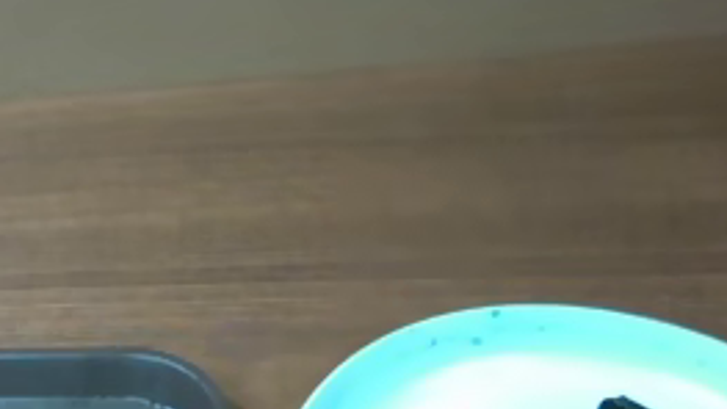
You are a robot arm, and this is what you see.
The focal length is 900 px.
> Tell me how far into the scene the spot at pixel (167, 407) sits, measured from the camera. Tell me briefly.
Roughly 35.5 cm.
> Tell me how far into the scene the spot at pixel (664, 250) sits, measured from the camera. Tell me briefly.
Roughly 44.4 cm.
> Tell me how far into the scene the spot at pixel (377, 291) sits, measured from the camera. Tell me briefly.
Roughly 42.2 cm.
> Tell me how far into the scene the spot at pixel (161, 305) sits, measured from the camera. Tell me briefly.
Roughly 41.5 cm.
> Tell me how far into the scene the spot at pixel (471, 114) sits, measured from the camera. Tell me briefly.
Roughly 56.6 cm.
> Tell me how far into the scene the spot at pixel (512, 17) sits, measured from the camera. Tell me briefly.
Roughly 62.8 cm.
